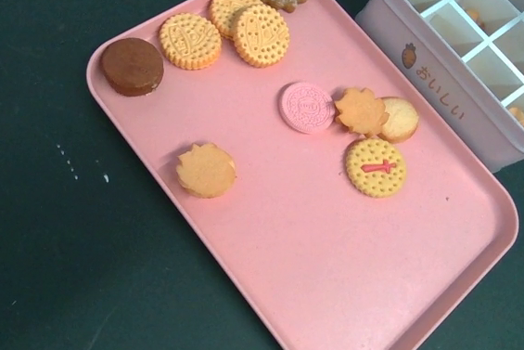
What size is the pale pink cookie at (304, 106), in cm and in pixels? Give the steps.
Physical span ≈ 4.4 cm
Edge pixels: (281, 99), (334, 117)
Span in pixels = sqrt((334 - 281)^2 + (117 - 99)^2) = 56 px
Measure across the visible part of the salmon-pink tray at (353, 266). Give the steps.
Physical span ≈ 30.6 cm
Edge pixels: (190, 0), (437, 325)
Span in pixels = sqrt((437 - 190)^2 + (325 - 0)^2) = 408 px
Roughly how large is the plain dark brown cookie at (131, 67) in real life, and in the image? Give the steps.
Physical span ≈ 4.3 cm
Edge pixels: (102, 67), (162, 67)
Span in pixels = 162 - 102 = 60 px
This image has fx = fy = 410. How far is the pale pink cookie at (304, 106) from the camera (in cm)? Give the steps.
Depth = focal length * physical span / span in pixels = 410 * 4.4 / 56 = 32.2 cm
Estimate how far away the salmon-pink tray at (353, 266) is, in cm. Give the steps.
Depth = focal length * physical span / span in pixels = 410 * 30.6 / 408 = 30.8 cm
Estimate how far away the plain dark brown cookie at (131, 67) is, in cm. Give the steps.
Depth = focal length * physical span / span in pixels = 410 * 4.3 / 60 = 29.4 cm
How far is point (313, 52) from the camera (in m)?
0.339
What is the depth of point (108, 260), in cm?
26.7
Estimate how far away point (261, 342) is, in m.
0.266
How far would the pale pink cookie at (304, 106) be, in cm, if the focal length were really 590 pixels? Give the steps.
Depth = focal length * physical span / span in pixels = 590 * 4.4 / 56 = 46.4 cm
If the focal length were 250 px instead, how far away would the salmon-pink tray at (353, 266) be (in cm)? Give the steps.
Depth = focal length * physical span / span in pixels = 250 * 30.6 / 408 = 18.8 cm
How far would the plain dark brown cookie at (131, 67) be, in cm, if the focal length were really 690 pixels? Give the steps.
Depth = focal length * physical span / span in pixels = 690 * 4.3 / 60 = 49.5 cm
